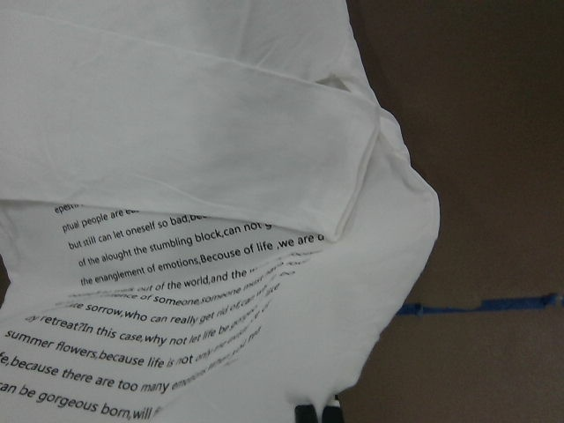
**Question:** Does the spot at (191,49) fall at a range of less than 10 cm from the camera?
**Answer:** No

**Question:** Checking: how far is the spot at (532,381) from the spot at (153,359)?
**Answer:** Roughly 31.1 cm

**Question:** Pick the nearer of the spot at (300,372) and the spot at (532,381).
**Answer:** The spot at (300,372)

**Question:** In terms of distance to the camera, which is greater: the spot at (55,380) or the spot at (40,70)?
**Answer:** The spot at (40,70)

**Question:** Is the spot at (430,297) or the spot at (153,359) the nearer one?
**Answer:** The spot at (153,359)

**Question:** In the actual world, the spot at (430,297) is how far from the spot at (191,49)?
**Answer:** Roughly 28.3 cm

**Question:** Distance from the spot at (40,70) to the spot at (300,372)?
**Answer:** Roughly 28.2 cm

